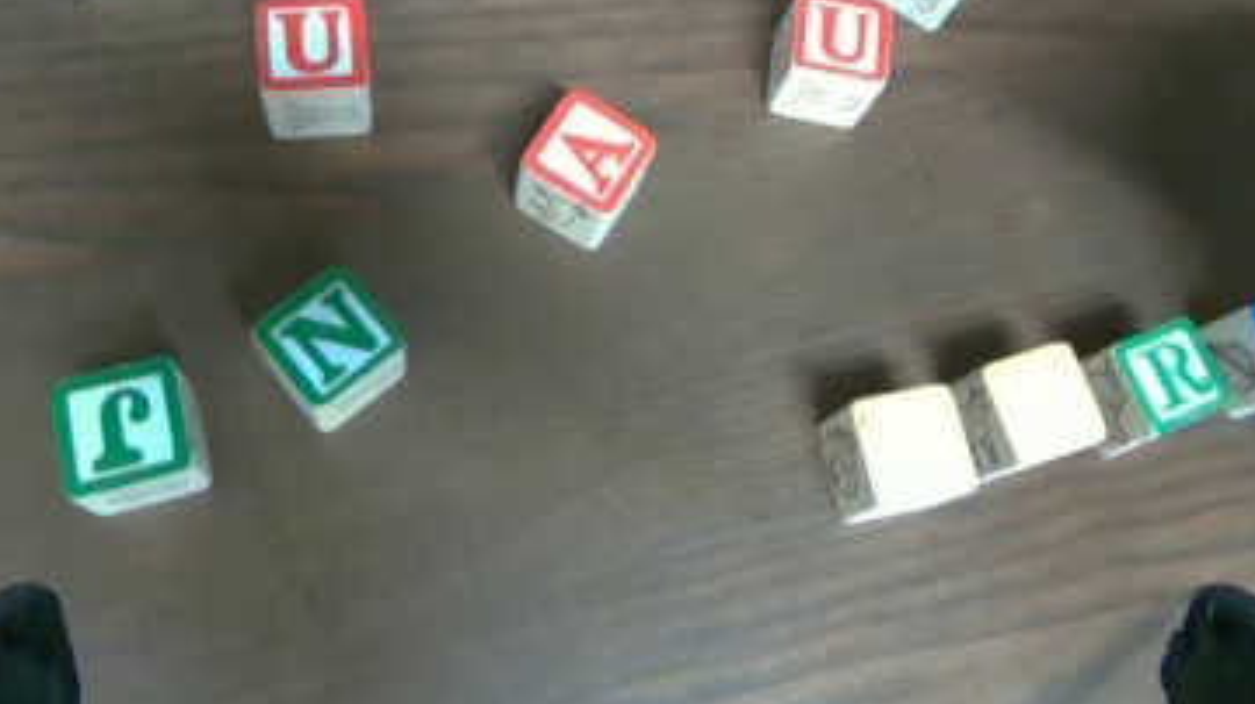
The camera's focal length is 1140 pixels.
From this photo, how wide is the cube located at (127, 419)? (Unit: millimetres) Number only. 32
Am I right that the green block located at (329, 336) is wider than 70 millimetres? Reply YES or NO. NO
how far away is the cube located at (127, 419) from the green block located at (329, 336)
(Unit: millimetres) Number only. 52
